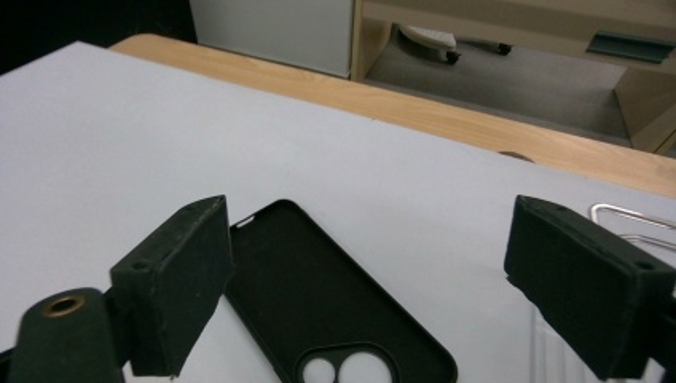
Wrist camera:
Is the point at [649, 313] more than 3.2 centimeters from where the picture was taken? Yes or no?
yes
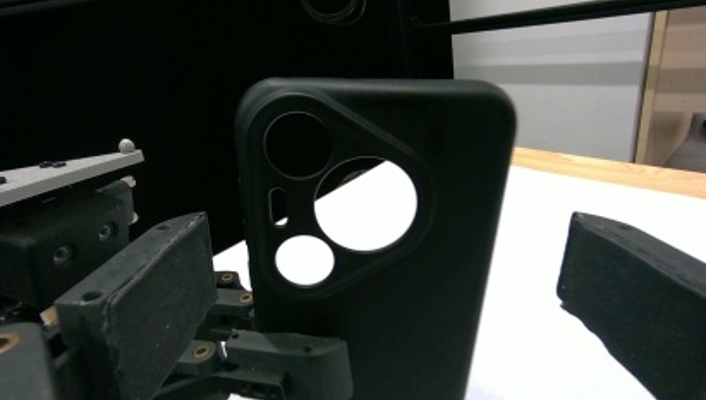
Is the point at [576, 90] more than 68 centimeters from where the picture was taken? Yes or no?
yes
